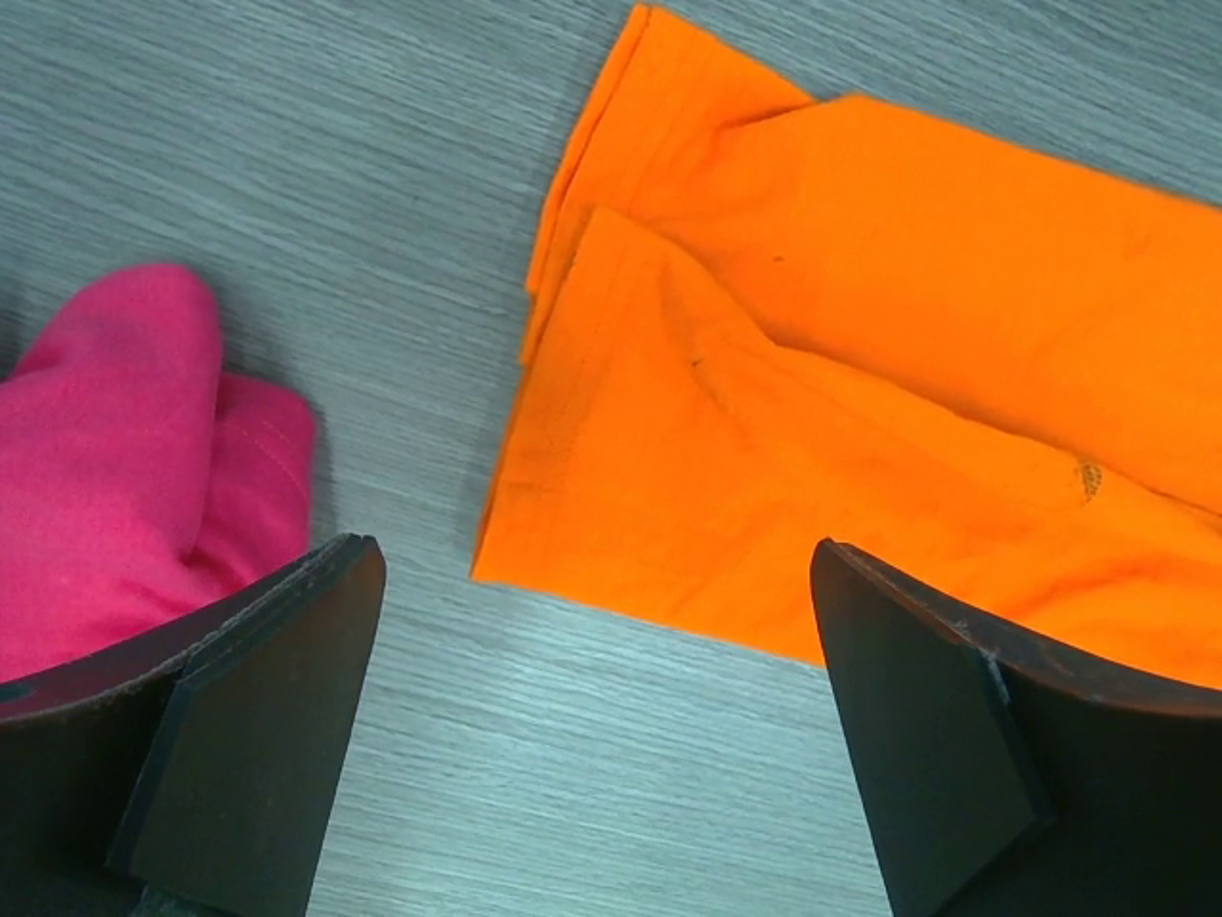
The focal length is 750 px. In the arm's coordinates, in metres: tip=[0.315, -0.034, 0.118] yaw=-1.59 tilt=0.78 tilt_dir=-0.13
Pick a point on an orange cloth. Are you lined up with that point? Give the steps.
Orange cloth: pixel (905, 335)
Going straight down, the gripper lands at: (566, 492)
Offset right in the image: about 0.112 m
Offset up in the image: about 0.050 m
Image right, in the arm's axes = (cos(yaw), sin(yaw)) = (cos(-1.59), sin(-1.59)) = (-0.019, -1.000)
Image up, in the arm's axes = (-sin(yaw), cos(yaw)) = (1.000, -0.019)
Move = offset right * image right + offset up * image up = 0.112 * (-0.019, -1.000) + 0.050 * (1.000, -0.019) = (0.048, -0.113) m
Goal = tip + move = (0.315, -0.034) + (0.048, -0.113) = (0.363, -0.147) m
Length of the move = sqrt(0.048^2 + (-0.113)^2) = 0.123 m
Lined up (within 0.02 m)? 0.123 >= 0.02, so no
